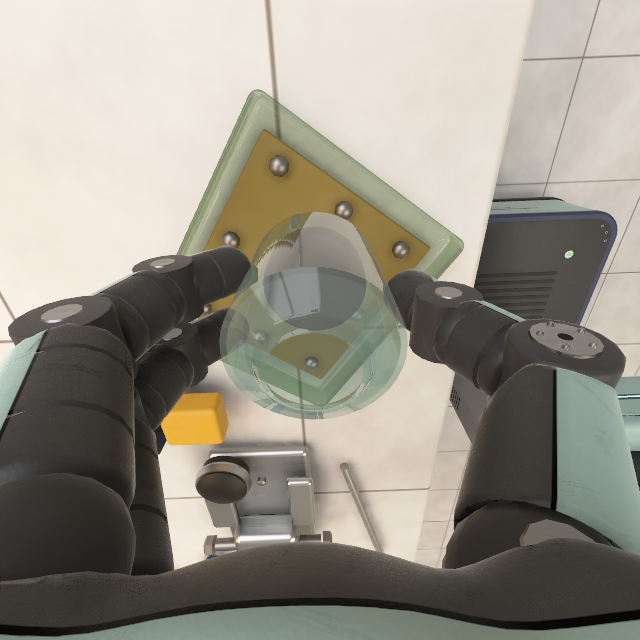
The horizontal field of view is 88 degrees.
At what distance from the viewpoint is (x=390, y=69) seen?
23.4cm

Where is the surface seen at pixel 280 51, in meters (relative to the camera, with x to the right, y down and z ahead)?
(-0.027, -0.186, 0.228)

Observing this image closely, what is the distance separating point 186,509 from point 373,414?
0.330 meters

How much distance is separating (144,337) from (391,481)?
461 millimetres

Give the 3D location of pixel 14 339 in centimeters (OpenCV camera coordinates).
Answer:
(-7.3, 0.5, 7.8)

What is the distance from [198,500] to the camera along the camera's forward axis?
19.08 inches

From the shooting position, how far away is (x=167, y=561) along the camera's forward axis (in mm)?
69

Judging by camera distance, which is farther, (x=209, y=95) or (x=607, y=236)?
(x=607, y=236)

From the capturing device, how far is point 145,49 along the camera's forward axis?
22.6 cm

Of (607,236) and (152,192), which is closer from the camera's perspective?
(152,192)

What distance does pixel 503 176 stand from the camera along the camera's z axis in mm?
972

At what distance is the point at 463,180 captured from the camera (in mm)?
271

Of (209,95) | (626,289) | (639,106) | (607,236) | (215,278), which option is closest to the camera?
(215,278)

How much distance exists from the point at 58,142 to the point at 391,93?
25.6 centimetres

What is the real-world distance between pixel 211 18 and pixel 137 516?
28.7cm

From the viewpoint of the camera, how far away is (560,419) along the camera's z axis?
6.5 centimetres

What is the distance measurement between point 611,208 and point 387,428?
1.133 m

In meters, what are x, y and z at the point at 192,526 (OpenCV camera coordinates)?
(-0.201, 0.326, 0.518)

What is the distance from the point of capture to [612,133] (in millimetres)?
921

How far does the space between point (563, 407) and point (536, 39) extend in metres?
1.145

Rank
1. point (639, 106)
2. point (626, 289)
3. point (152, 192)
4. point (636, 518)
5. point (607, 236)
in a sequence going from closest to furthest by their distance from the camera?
point (636, 518) < point (152, 192) < point (607, 236) < point (639, 106) < point (626, 289)

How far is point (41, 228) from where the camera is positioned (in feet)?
0.935
